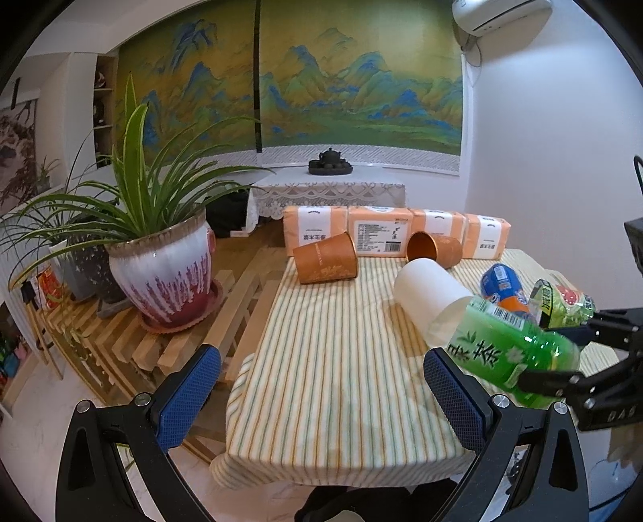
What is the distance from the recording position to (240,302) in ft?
1.218

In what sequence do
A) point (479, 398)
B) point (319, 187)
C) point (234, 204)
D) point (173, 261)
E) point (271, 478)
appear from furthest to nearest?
point (234, 204) → point (319, 187) → point (173, 261) → point (271, 478) → point (479, 398)

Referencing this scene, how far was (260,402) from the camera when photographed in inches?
7.89

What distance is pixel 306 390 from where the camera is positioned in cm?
21.5

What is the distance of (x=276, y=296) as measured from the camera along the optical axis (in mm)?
348

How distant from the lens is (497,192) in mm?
1222

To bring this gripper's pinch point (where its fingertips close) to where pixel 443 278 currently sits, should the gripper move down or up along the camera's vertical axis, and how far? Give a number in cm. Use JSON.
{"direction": "up", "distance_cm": 2.9}

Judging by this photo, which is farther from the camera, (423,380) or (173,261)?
(173,261)

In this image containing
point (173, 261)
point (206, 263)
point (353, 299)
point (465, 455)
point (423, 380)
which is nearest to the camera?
point (465, 455)

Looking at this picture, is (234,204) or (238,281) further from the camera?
(234,204)

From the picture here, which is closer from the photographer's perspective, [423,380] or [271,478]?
[271,478]

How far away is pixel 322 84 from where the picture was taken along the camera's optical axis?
1.322m

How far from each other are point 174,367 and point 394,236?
398 mm

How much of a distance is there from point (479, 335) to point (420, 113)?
177.6 centimetres

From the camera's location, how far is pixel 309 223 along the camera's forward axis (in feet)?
1.369

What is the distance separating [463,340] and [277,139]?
5.771ft

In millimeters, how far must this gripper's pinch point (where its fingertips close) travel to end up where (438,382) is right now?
65

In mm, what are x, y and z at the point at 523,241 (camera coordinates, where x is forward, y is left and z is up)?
(1023, -1103, 178)

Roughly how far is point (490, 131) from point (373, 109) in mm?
820

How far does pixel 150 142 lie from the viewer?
1.503 m

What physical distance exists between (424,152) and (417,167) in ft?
0.414

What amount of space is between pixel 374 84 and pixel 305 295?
1.667m

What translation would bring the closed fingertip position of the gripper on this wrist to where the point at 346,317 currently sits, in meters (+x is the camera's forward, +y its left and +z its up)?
(0.175, -0.030, -0.020)

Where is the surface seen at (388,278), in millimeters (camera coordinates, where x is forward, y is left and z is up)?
(383, -104, -8)

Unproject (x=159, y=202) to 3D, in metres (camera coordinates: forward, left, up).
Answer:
(0.257, 0.208, 0.091)

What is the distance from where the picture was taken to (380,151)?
1555 mm

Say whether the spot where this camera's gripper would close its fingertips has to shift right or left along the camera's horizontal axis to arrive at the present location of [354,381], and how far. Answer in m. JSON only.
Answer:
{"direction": "right", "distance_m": 0.031}
